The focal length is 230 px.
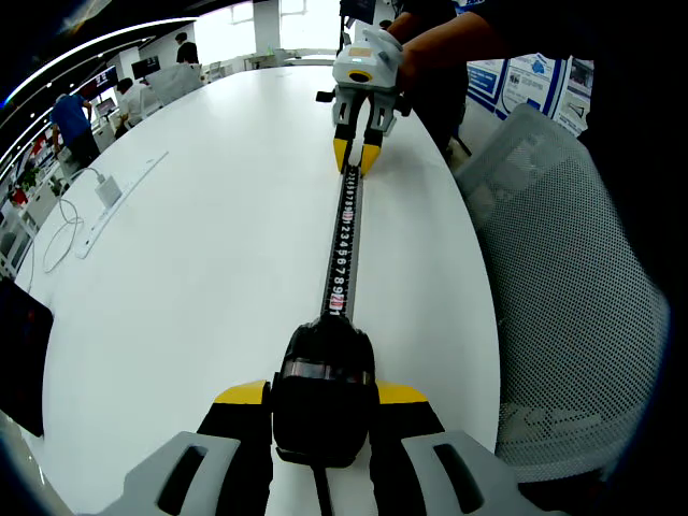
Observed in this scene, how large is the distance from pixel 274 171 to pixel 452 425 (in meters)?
0.358

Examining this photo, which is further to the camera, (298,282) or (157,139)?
(157,139)

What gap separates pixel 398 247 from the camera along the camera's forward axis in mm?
229

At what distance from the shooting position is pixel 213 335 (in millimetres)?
171

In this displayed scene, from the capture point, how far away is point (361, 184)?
11.08 inches

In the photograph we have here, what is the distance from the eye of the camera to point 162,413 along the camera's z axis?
0.126 m

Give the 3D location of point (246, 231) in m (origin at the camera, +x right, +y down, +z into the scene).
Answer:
(-0.093, -0.043, 0.232)

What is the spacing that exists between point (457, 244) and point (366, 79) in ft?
0.750

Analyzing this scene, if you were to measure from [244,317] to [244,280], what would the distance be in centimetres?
3.7

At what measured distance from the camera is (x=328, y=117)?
1.387ft

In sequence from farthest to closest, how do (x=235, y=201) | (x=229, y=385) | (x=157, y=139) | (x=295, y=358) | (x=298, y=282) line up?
(x=157, y=139) > (x=235, y=201) > (x=298, y=282) > (x=229, y=385) > (x=295, y=358)

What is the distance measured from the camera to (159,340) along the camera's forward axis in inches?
6.35

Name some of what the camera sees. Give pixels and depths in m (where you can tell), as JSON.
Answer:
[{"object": "grey mesh chair", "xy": [559, 302]}, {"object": "black tape measure case", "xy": [324, 385], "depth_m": 0.079}]

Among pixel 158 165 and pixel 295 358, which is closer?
pixel 295 358

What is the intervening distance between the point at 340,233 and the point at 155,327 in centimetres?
21.1

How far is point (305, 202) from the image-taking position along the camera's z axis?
25.9cm

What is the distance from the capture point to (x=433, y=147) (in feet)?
1.231

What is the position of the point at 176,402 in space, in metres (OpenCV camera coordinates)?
(-0.130, 0.109, 0.135)
